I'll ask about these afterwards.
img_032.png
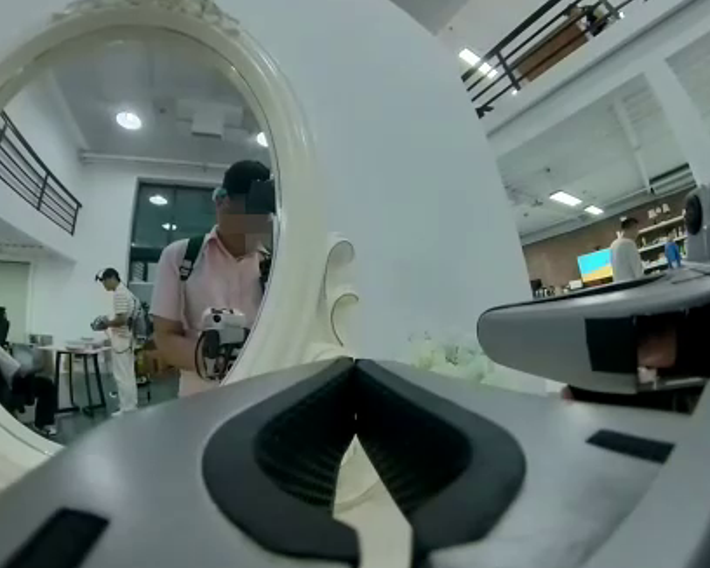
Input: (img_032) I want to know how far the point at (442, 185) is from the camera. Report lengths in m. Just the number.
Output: 0.542
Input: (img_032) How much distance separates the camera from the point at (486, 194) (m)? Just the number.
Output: 0.659
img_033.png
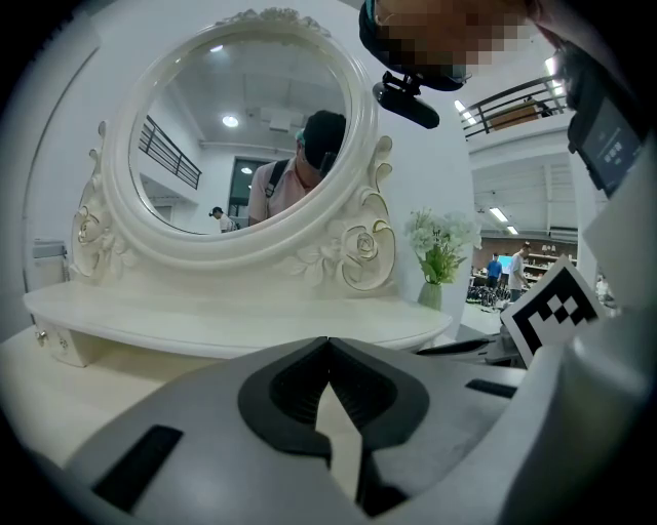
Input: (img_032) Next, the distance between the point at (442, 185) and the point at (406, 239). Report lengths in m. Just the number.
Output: 0.200
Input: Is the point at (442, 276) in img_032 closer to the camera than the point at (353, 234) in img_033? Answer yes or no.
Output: No.
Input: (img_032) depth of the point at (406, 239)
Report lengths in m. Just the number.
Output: 0.448
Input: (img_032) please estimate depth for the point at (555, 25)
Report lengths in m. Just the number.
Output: 1.616
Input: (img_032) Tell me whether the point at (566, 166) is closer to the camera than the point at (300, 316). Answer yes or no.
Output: No.
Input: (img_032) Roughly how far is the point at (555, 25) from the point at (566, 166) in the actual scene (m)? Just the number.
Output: 1.883
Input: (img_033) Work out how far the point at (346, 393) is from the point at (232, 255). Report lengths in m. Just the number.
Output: 0.204
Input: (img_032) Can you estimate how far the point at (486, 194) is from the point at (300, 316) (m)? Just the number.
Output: 0.630
